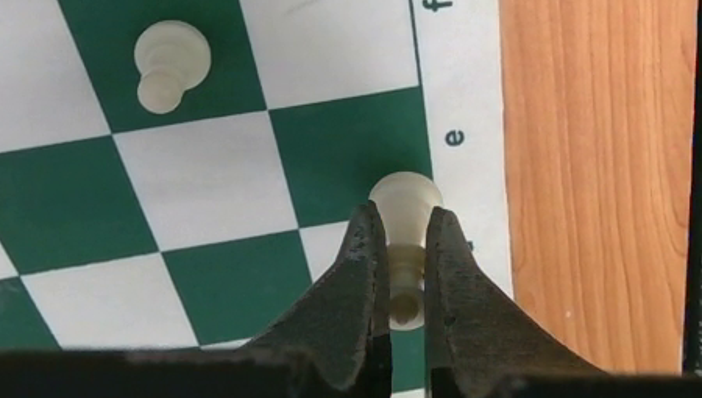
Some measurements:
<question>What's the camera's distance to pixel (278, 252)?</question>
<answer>7.4in.</answer>
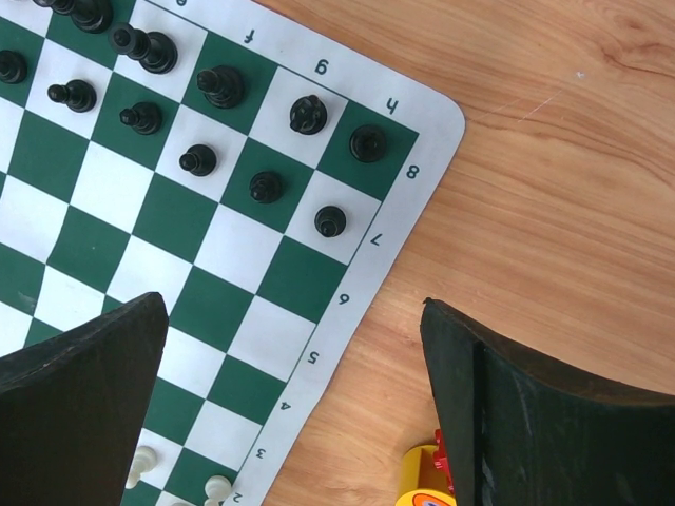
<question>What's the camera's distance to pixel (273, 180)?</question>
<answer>8.6in.</answer>
